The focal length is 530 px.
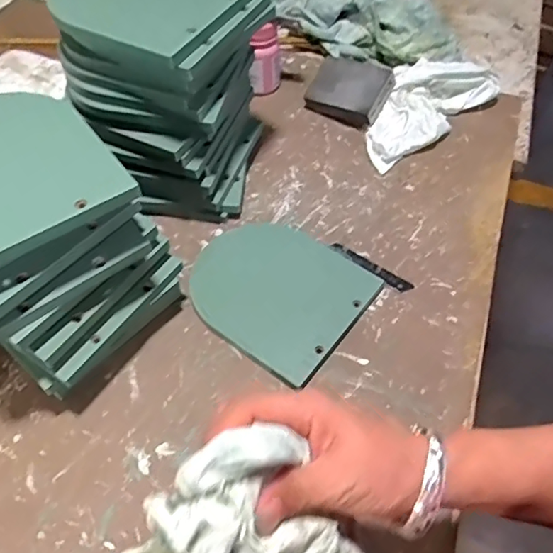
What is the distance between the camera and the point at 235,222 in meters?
0.617

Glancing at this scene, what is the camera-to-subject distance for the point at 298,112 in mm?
743

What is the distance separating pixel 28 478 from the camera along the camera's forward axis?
1.471ft

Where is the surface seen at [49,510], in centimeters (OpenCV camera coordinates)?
(-18.5, 19.0, 43.4)

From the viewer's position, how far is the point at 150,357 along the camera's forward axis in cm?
51.6

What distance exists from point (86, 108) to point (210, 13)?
0.163 meters

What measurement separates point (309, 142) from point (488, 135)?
243 mm

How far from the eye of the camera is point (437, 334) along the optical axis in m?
0.527

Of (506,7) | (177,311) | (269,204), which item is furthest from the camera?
(506,7)

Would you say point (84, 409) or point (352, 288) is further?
point (352, 288)

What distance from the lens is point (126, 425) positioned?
476 millimetres

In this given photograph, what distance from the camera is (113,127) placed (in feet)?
1.789

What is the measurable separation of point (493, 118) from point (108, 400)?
606mm

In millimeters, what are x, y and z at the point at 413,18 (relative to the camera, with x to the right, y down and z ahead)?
(202, -379, 785)

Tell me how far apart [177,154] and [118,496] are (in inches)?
12.43

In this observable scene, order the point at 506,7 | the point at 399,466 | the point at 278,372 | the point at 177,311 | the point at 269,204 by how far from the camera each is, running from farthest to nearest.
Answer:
the point at 506,7 > the point at 269,204 > the point at 177,311 > the point at 278,372 > the point at 399,466

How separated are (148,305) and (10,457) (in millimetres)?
173

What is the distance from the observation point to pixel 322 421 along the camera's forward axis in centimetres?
28.8

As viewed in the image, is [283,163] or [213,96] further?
[283,163]

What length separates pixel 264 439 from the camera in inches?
10.26

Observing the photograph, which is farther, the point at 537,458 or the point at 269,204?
the point at 269,204

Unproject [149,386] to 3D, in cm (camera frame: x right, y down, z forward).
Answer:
(-11.9, 10.3, 49.8)

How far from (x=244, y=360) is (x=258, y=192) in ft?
0.751
